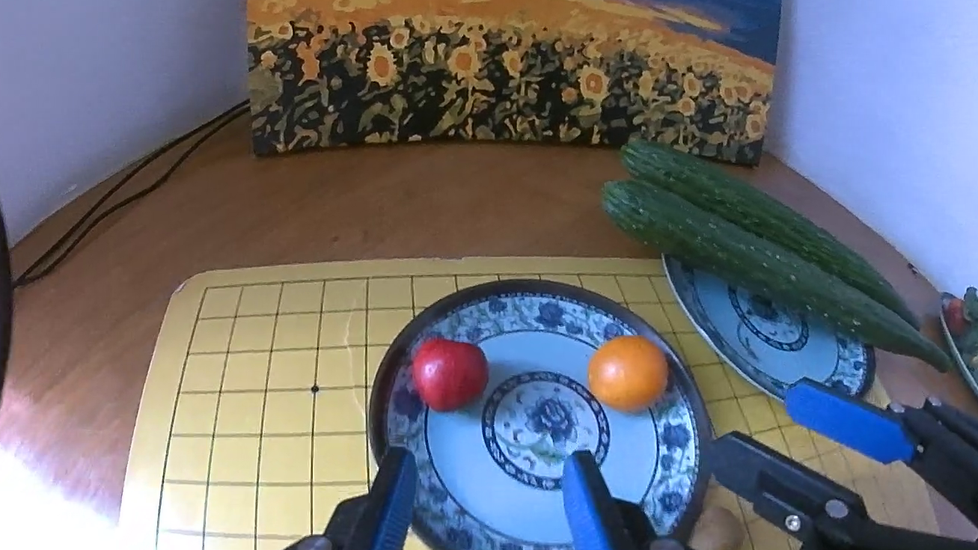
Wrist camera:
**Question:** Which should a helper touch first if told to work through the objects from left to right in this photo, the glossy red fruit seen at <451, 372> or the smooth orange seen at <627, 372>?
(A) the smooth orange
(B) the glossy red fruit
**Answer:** (B) the glossy red fruit

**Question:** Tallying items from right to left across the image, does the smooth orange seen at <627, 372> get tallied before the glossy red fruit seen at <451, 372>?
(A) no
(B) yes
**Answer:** (B) yes

